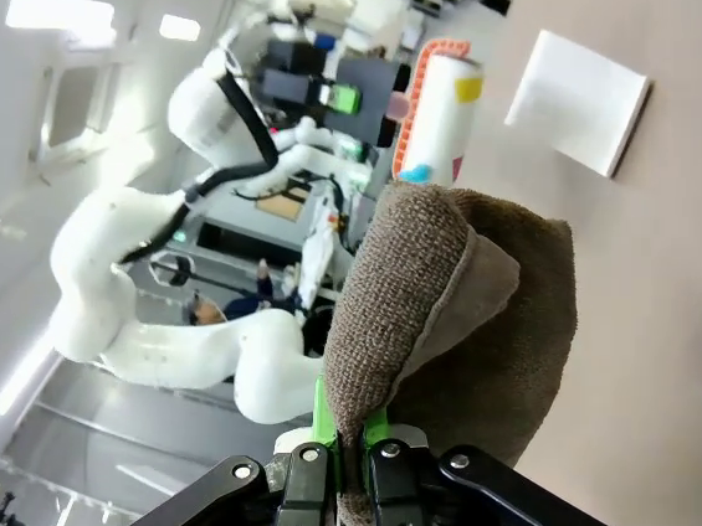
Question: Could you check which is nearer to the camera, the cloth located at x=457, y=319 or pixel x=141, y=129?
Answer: The cloth located at x=457, y=319.

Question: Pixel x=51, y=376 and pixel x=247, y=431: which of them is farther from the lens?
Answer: Pixel x=247, y=431.

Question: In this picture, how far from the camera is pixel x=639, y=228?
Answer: 0.32 m.

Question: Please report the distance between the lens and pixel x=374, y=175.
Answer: 2.06 m.

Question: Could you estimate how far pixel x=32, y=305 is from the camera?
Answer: 2.49 m.

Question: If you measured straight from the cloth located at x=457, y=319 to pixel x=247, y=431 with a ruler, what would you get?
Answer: 3.77 m.

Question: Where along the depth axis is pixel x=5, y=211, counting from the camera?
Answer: 1.94 m.

